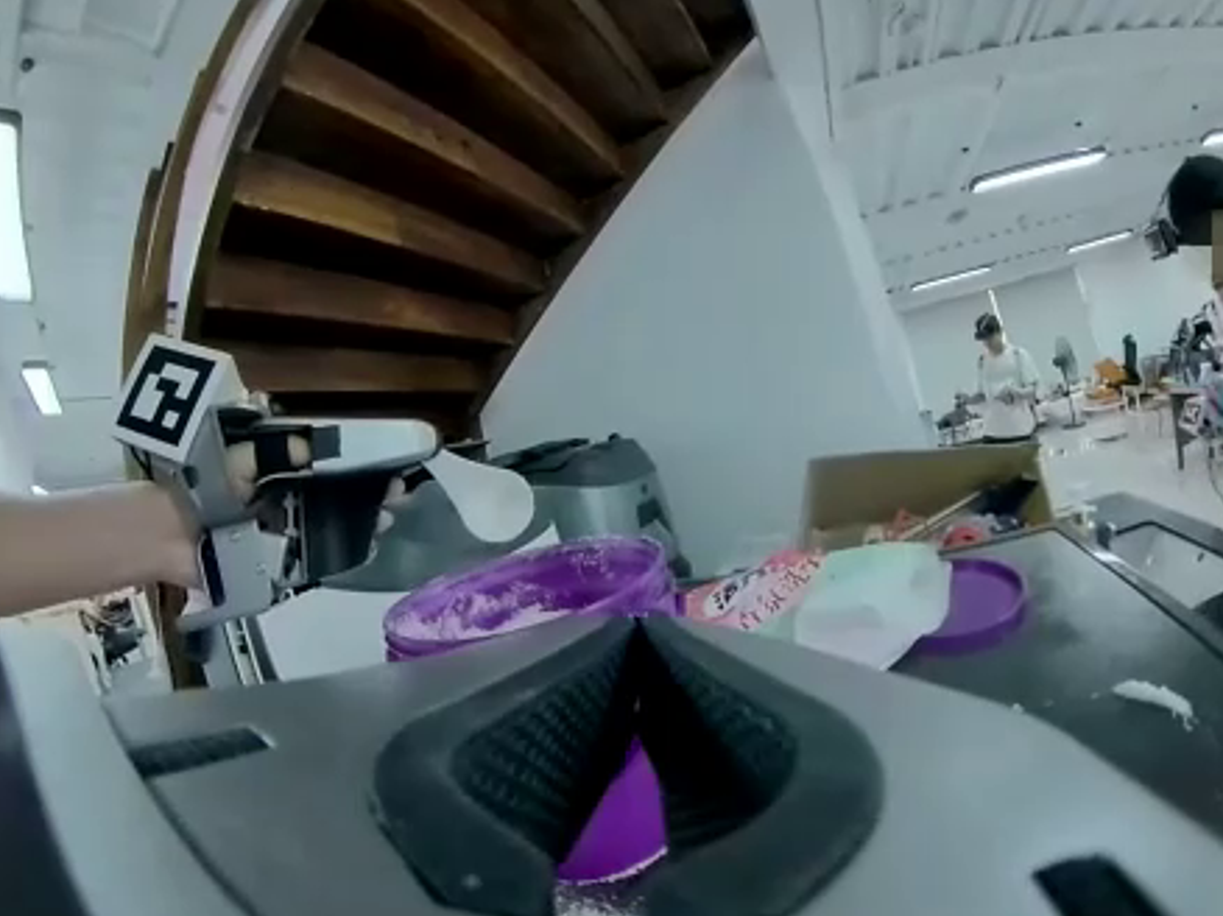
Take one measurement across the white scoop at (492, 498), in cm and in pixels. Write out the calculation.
Real size ≈ 6.1 cm
Edge pixels: (466, 459), (519, 538)
Size in the image = sqrt((519 - 466)^2 + (538 - 459)^2) = 95 px
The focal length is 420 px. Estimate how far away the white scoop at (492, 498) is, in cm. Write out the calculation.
Distance from the camera = focal length * real size / size in the image = 420 * 6.1 / 95 = 27.0 cm
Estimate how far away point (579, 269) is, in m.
1.675
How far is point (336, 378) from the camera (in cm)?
125.6
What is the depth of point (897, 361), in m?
1.641
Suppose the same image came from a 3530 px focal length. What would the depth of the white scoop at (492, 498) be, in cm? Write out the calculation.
Distance from the camera = focal length * real size / size in the image = 3530 * 6.1 / 95 = 226.7 cm
